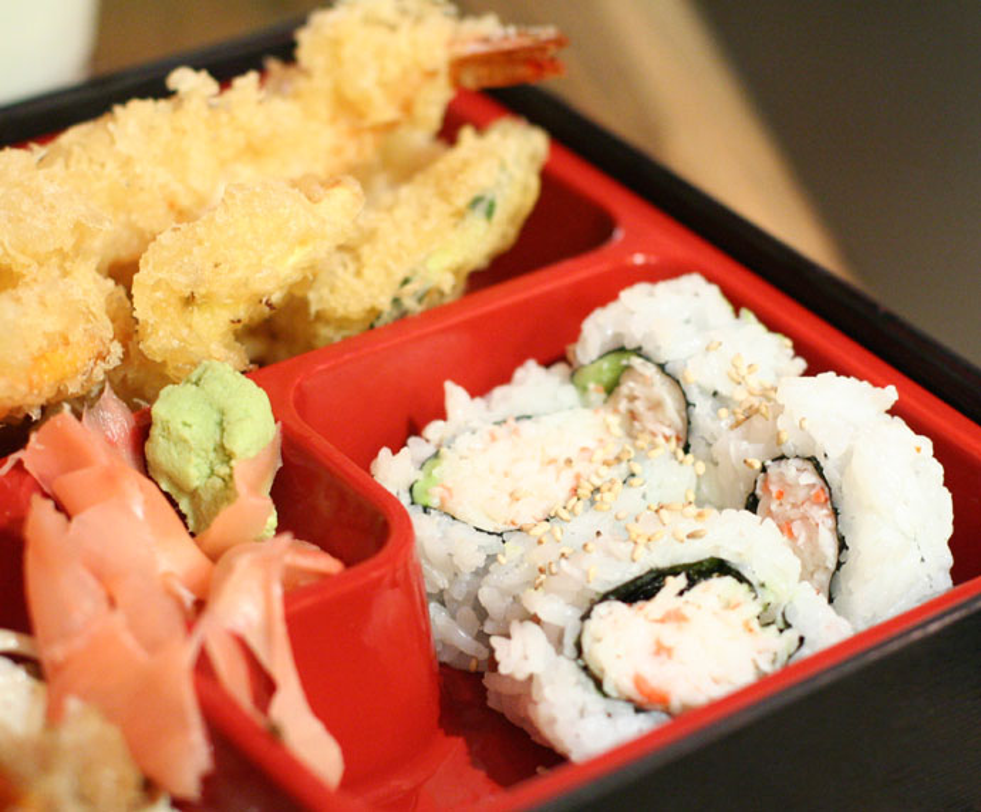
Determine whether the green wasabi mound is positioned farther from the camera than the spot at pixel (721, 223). No.
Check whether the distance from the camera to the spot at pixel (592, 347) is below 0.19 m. No.
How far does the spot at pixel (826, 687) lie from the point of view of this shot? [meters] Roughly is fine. Approx. 0.32 m.
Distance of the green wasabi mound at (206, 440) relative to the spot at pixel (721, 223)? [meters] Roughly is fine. Approx. 0.15 m.
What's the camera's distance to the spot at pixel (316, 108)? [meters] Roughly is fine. Approx. 0.45 m.
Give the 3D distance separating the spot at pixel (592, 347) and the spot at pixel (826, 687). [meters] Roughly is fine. Approx. 0.12 m.
